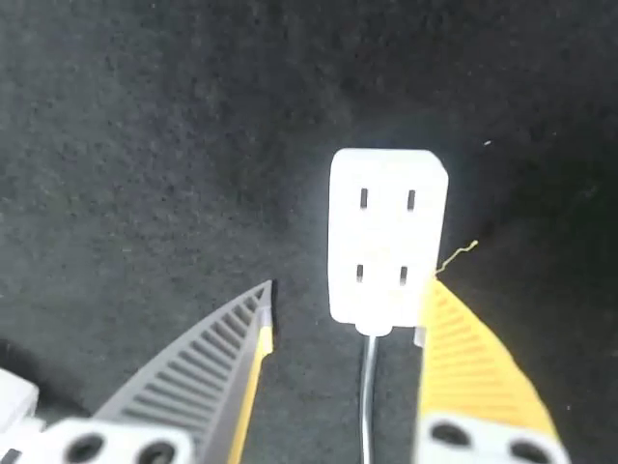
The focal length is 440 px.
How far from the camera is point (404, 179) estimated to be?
0.358ft

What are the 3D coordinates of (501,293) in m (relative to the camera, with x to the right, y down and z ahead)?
(0.068, 0.022, 0.148)

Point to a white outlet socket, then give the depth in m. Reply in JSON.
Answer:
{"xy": [386, 233], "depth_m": 0.115}

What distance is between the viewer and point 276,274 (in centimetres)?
15.1

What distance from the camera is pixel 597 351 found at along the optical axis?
152 mm

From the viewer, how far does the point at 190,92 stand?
134mm

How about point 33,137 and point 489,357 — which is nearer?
point 489,357

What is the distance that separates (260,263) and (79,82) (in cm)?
8.0

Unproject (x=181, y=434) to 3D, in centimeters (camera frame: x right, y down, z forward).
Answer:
(-2.0, 3.5, 7.4)

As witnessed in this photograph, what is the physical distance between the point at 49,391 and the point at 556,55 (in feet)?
0.695

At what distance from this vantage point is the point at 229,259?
5.94 inches

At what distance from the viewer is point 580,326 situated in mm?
150

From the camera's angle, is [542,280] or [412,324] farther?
[542,280]

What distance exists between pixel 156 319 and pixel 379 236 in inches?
3.61

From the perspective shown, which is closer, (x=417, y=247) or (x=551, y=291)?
(x=417, y=247)

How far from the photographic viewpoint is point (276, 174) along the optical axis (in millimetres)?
140

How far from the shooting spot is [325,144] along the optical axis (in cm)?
13.6
